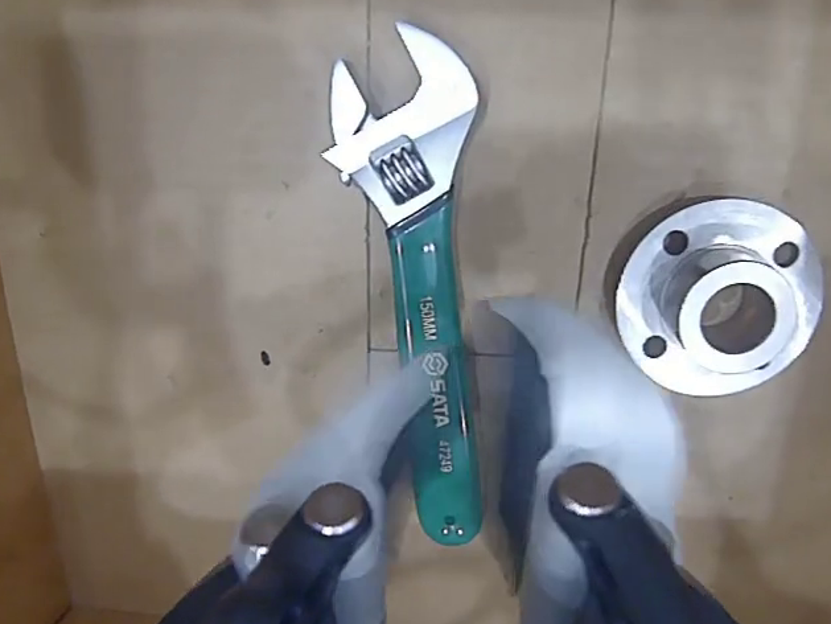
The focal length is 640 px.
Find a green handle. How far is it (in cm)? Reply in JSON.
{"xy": [424, 274], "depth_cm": 17.9}
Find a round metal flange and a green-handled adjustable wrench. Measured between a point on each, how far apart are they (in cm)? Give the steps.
Round metal flange: pixel (719, 294), depth: about 17.8 cm
Green-handled adjustable wrench: pixel (402, 157), depth: about 17.1 cm
Difference across the image: about 9.6 cm
Depth difference = 17.8 - 17.1 = 0.7 cm
Total distance = sqrt(difference across the image^2 + depth difference^2) = sqrt(9.6^2 + 0.7^2) = 9.6 cm
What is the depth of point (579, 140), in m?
0.176
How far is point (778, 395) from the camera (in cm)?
19.6
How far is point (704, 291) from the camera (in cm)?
16.3
